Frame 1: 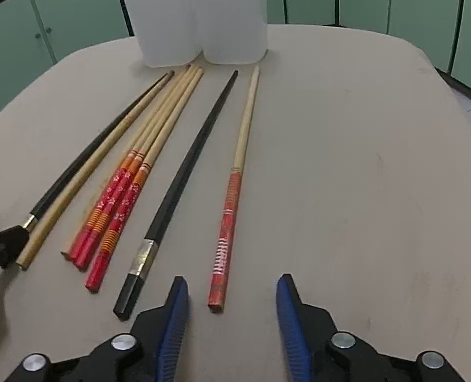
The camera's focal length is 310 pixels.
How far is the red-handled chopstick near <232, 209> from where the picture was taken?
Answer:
0.156 m
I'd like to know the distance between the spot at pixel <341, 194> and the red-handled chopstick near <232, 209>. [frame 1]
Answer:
0.059 m
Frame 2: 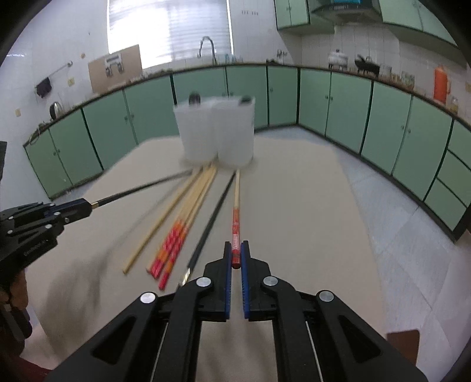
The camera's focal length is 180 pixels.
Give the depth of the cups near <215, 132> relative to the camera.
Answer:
0.321 m
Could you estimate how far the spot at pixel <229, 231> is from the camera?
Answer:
0.230 m
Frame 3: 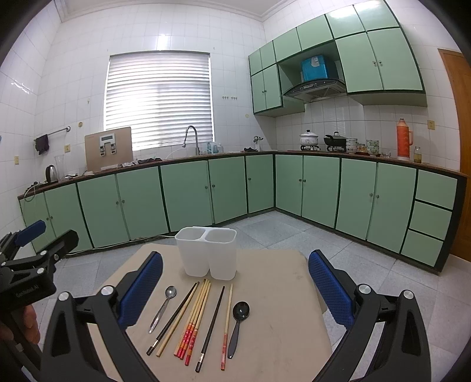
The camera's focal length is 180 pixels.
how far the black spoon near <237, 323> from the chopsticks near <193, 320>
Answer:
0.094 m
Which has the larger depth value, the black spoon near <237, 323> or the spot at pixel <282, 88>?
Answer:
The spot at pixel <282, 88>
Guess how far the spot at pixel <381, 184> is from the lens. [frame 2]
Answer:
1.079 m
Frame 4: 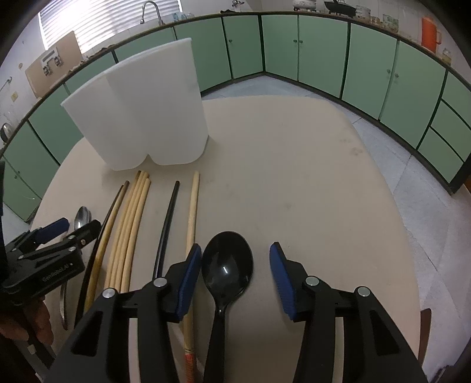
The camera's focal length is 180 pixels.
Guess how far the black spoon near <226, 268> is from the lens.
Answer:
0.120 m
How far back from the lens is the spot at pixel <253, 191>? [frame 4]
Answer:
0.174 m
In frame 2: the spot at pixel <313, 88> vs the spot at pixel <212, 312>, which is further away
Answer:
The spot at pixel <313, 88>
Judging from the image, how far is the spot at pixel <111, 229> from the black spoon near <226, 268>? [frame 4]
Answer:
0.143 m
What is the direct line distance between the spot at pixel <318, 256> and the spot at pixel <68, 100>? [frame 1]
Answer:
0.319 m
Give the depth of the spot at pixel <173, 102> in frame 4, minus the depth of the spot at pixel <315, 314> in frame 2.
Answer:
0.064 m
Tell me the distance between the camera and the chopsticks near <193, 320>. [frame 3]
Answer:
0.310 m
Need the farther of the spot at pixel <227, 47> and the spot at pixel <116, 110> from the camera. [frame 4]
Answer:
The spot at pixel <227, 47>
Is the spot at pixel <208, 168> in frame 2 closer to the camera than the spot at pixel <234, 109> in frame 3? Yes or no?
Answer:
Yes
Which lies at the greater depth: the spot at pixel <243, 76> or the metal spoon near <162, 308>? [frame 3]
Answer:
The spot at pixel <243, 76>
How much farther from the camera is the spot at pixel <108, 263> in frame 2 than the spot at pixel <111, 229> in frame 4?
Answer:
0.026 m
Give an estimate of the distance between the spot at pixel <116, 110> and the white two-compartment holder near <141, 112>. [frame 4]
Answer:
0.031 m
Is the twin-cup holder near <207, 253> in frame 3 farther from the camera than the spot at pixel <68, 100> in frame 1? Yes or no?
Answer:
Yes
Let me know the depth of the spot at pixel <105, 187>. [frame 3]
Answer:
1.367 m
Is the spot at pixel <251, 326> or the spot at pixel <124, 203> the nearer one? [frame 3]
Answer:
The spot at pixel <251, 326>
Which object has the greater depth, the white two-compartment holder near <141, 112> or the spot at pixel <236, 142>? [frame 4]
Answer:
The spot at pixel <236, 142>
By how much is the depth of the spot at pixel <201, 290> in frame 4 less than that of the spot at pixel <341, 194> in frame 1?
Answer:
0.031 m
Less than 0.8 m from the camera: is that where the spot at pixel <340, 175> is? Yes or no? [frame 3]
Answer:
No
